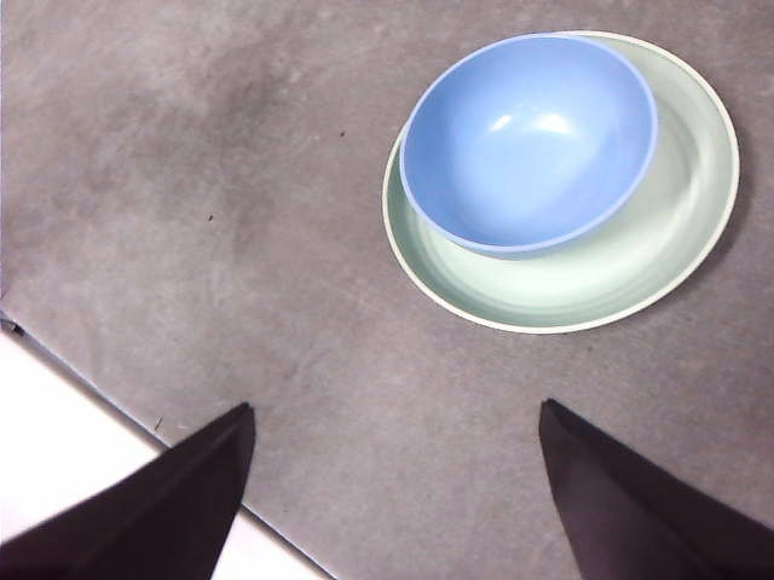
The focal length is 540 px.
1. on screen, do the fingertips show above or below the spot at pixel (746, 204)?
below
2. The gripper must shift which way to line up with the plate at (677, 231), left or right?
right
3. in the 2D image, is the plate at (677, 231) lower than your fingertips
no
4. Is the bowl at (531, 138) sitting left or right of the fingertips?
right
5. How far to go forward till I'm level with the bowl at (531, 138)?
roughly 267 millimetres
